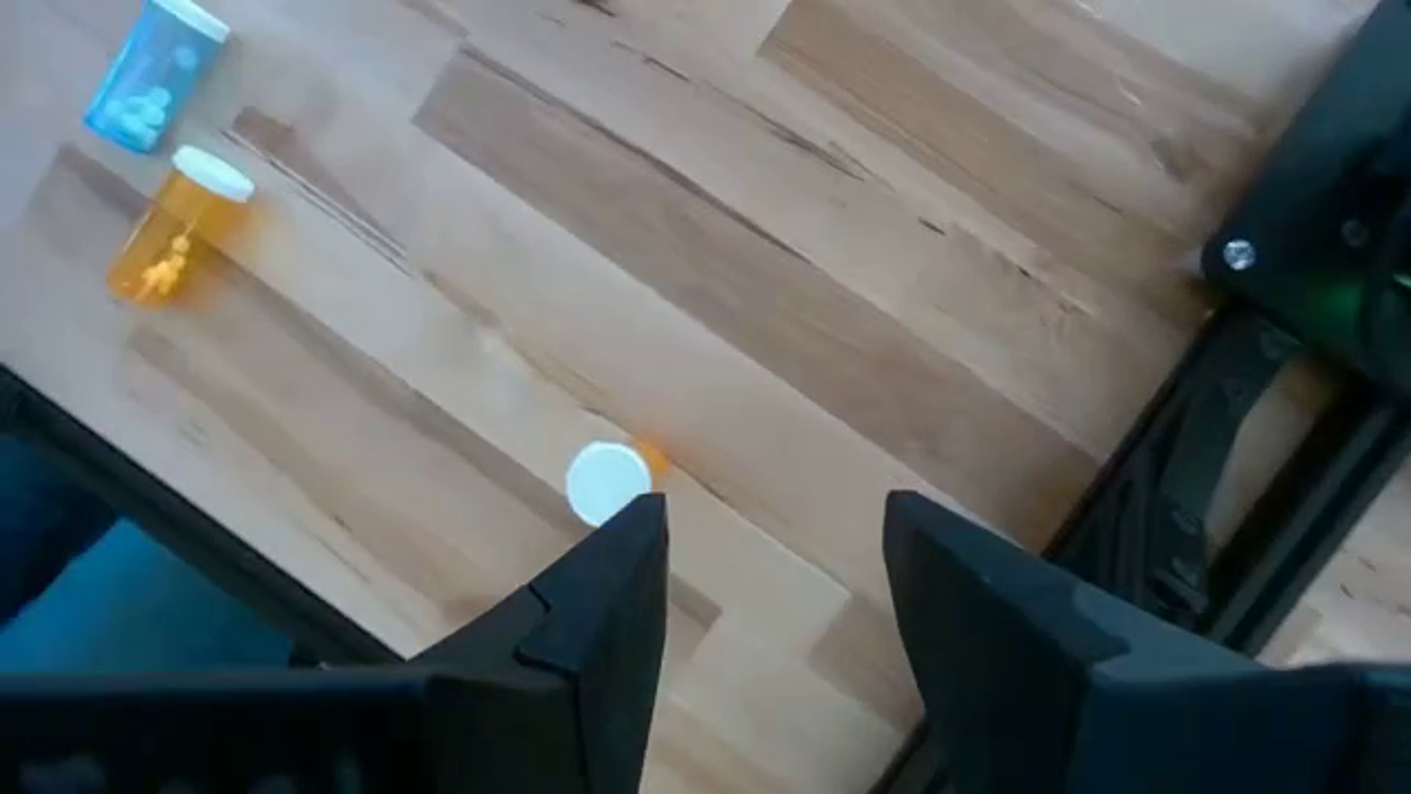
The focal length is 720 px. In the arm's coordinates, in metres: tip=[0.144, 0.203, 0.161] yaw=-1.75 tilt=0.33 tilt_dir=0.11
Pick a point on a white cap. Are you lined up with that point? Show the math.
White cap: at (609, 473)
Going straight down, the gripper lands at: (790, 423)
Gap right in the image ≈ -0.057 m
Gap up in the image ≈ -0.011 m
Image right, in the arm's axes = (cos(yaw), sin(yaw)) = (cos(-1.75), sin(-1.75)) = (-0.178, -0.984)
Image up, in the arm's axes = (-sin(yaw), cos(yaw)) = (0.984, -0.178)
Move = gap right × image right + gap up × image up = -0.057 × (-0.178, -0.984) + (-0.011) × (0.984, -0.178) = (-0.001, 0.058) m
Target = tip + move = (0.144, 0.203) + (-0.001, 0.058) = (0.143, 0.261) m
Length of the move = √((-0.001)² + 0.058²) = 0.058 m
Lined up (within 0.02 m)? 0.058 ≥ 0.02, so no
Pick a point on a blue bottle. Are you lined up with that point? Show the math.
Blue bottle: at (179, 34)
Going straight down, the gripper lands at: (790, 423)
Gap right in the image ≈ -0.239 m
Gap up in the image ≈ 0.153 m
Image right, in the arm's axes = (cos(yaw), sin(yaw)) = (cos(-1.75), sin(-1.75)) = (-0.178, -0.984)
Image up, in the arm's axes = (-sin(yaw), cos(yaw)) = (0.984, -0.178)
Move = gap right × image right + gap up × image up = -0.239 × (-0.178, -0.984) + 0.153 × (0.984, -0.178) = (0.193, 0.208) m
Target = tip + move = (0.144, 0.203) + (0.193, 0.208) = (0.337, 0.411) m
Length of the move = √(0.193² + 0.208²) = 0.284 m
Lined up (within 0.02 m)? 0.284 ≥ 0.02, so no
